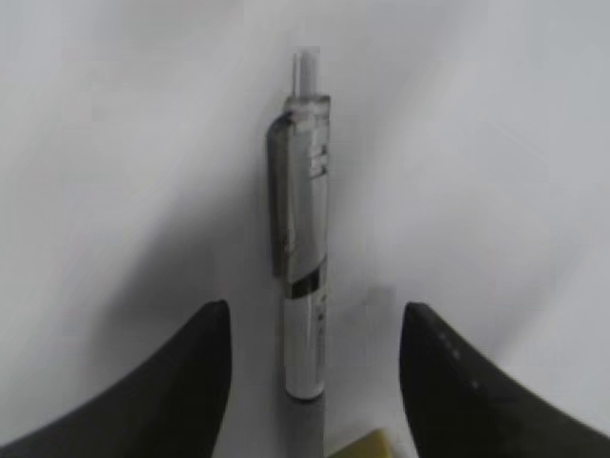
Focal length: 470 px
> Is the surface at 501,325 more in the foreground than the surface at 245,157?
nope
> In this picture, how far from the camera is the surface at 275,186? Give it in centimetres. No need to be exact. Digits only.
13
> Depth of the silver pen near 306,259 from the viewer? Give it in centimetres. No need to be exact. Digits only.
13
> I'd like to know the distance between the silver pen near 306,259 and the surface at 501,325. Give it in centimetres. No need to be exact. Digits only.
7
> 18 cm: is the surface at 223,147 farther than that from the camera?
nope
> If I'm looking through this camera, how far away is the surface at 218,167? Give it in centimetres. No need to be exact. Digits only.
13
